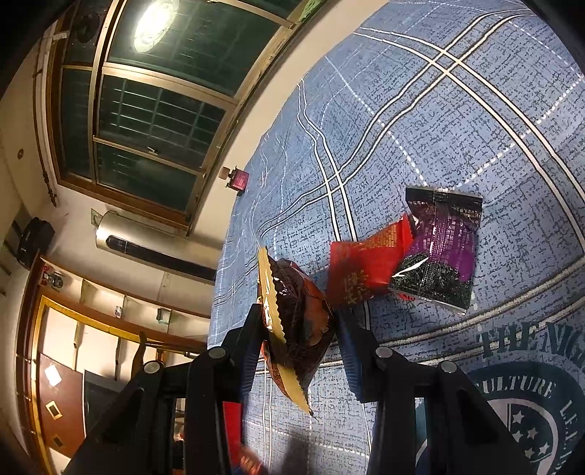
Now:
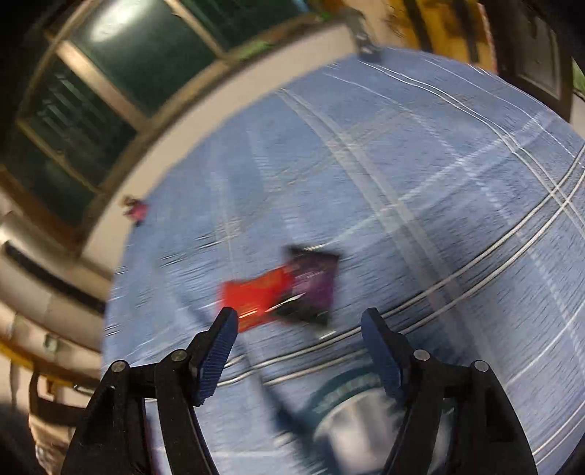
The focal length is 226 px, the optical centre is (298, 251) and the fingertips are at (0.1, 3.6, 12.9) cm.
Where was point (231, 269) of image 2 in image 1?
[341, 227]
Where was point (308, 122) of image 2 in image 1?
[401, 46]
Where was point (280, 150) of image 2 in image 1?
[379, 81]
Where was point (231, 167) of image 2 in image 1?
[326, 112]
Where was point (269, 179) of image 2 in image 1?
[373, 115]
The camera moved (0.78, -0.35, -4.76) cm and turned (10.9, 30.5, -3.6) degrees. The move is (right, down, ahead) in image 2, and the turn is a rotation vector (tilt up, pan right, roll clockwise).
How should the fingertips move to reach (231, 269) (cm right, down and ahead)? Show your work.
In image 1: (341, 227)
Lens distortion: too large to triangulate
Depth by eye ~ 22.4 cm
Right of the camera ~ -6.8 cm
Down from the camera ~ 1.8 cm
Offset = (right, down, depth) - fingertips = (-6.8, 1.8, 22.4) - (0.1, 3.6, 12.9) = (-6.9, -1.8, 9.5) cm
Between the fingers? no
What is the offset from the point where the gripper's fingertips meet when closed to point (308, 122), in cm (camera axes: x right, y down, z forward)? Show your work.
In image 1: (401, 46)
Lens distortion: too large to triangulate
Depth by eye ~ 24.2 cm
Right of the camera ~ 1.2 cm
Down from the camera ~ -15.7 cm
Offset = (right, down, depth) - fingertips = (1.2, -15.7, 24.2) - (0.1, 3.6, 12.9) = (1.1, -19.3, 11.3) cm
Between the fingers? no
